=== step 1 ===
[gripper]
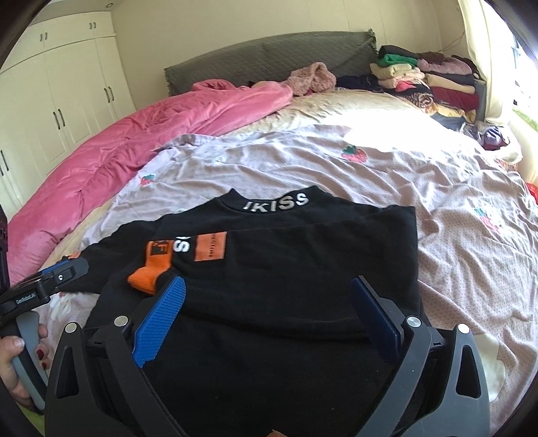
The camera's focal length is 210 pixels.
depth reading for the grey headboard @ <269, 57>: 146.8 cm
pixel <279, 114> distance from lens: 87.5 cm
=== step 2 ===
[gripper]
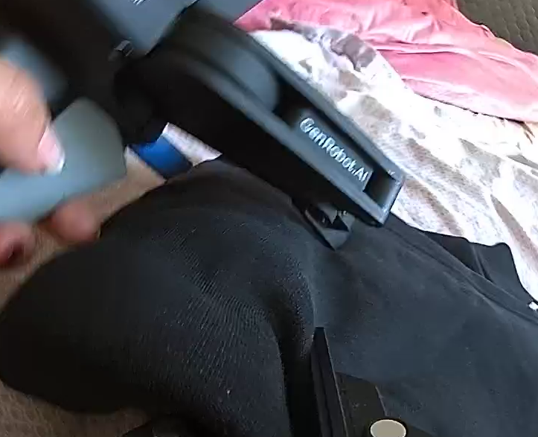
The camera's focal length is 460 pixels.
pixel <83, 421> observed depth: 12.5 cm
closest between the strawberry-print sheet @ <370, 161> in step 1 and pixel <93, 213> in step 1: the strawberry-print sheet @ <370, 161> in step 1
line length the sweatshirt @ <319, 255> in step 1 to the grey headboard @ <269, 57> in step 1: 198.6 cm
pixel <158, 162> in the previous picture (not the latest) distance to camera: 61.6 cm
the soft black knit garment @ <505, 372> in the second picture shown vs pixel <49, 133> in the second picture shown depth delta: 5.5 cm
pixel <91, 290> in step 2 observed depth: 8.9 cm
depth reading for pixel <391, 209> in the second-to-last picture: 22.6 cm
